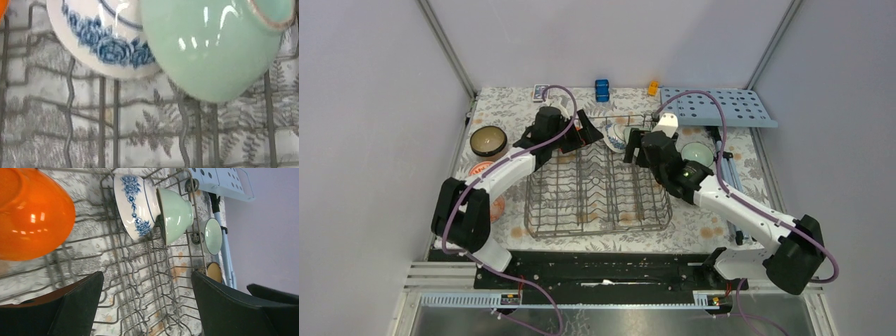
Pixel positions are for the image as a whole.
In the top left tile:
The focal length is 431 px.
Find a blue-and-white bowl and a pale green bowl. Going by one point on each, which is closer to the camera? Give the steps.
Blue-and-white bowl: pixel (93, 8), depth ~ 30.2 cm
Pale green bowl: pixel (206, 18), depth ~ 27.1 cm
Compare the depths: 27.1 < 30.2
Closer to the camera: pale green bowl
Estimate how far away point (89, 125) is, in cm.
38.5
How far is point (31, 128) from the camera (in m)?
0.399
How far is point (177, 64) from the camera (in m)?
0.286
